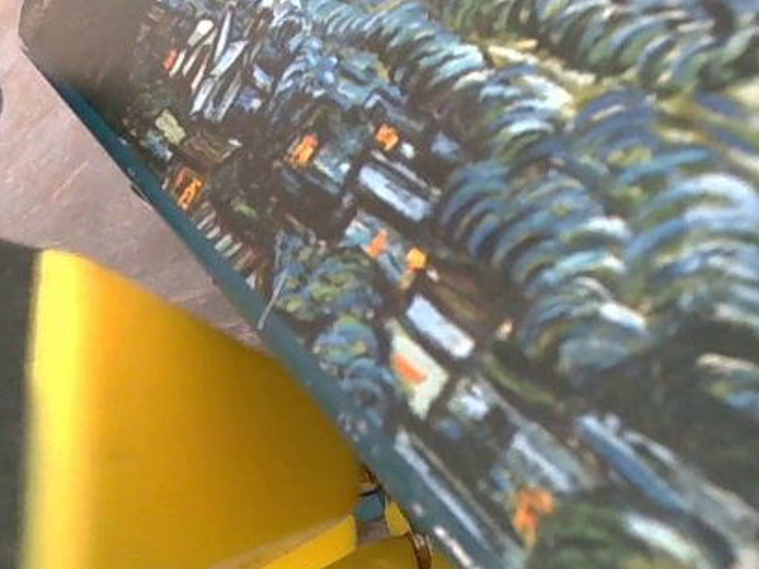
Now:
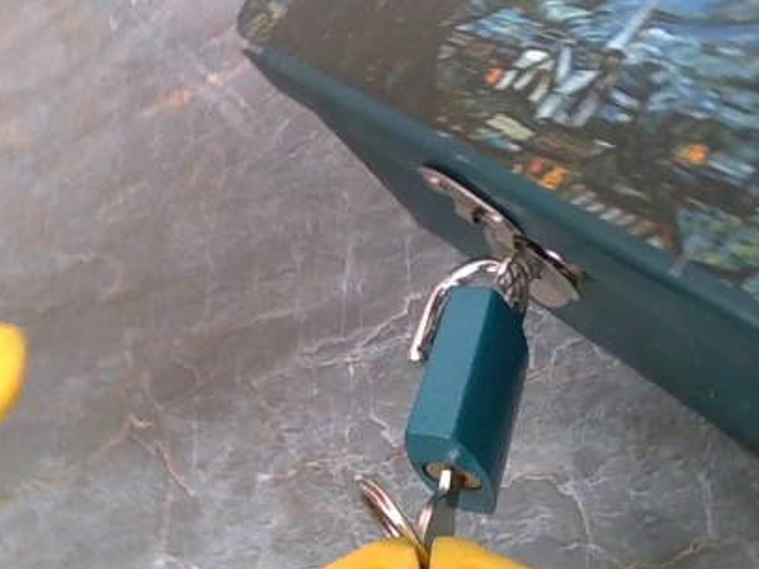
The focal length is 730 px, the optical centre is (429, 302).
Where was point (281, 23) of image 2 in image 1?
[46, 13]
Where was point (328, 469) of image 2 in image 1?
hidden
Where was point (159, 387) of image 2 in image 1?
hidden
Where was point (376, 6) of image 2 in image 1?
out of view
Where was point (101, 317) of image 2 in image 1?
hidden
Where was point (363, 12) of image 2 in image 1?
out of view
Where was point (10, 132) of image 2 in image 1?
out of view
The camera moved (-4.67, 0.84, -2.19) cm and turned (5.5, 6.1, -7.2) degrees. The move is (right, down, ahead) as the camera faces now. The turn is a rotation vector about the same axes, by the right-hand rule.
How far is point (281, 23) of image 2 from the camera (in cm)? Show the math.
Same point in image 1: (46, 13)
Lens distortion: small
Corrected for the turn = (46, 13) rotated by (-5.5, -6.1, 7.2) degrees = (-5, 25)
Shift in x = -5 − 281 = -286 px
Pixels from centre = -5 − 429 = -434 px
Depth = (focal length × move right − pixels from centre × move ahead) ÷ shift = (730 × (-4.67) − (-434) × (-2.19)) ÷ (-286) = (-3409.1 − 950.46) ÷ (-286) = -4359.56 ÷ (-286) = 15.2 cm
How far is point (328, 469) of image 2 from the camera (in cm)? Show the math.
Same point in image 1: hidden, so can't triangulate
Depth ≈ 18.5 cm
